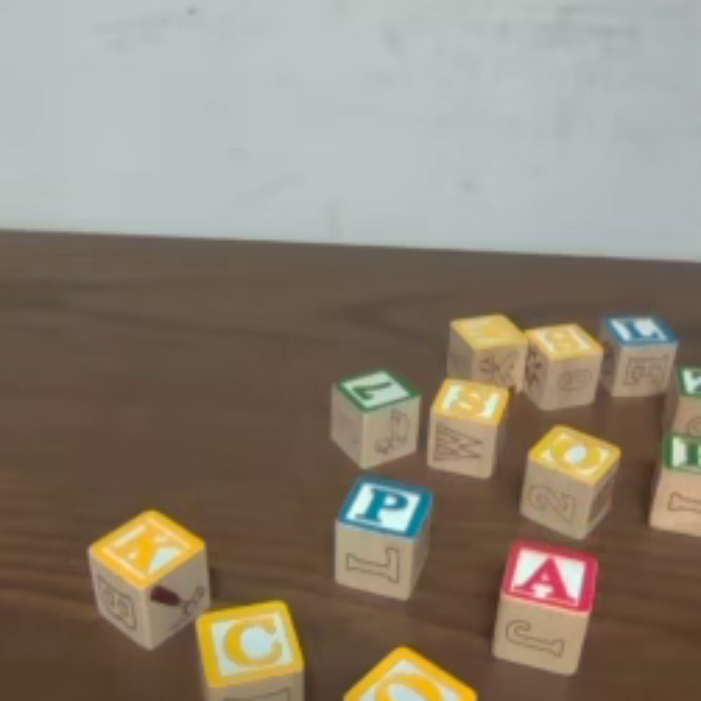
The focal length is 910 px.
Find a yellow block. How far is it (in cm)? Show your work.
Position in the image: (149, 545)
Edges: (111, 571), (181, 525)
Span in pixels = √((181 − 111)² + (571 − 525)²) = 84 px
Actual span ≈ 3.0 cm
Distance from the camera = focal length × actual span ÷ span in pixels = 910 × 3.0 ÷ 84 = 32.5 cm
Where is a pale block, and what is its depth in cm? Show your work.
Position in the image: (255, 663)
Edges: (204, 682), (303, 665)
Span in pixels = √((303 − 204)² + (682 − 665)²) = 100 px
Actual span ≈ 3.0 cm
Distance from the camera = focal length × actual span ÷ span in pixels = 910 × 3.0 ÷ 100 = 27.3 cm
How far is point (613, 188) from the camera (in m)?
0.588
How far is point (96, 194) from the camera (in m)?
0.622
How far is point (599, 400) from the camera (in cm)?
45.7
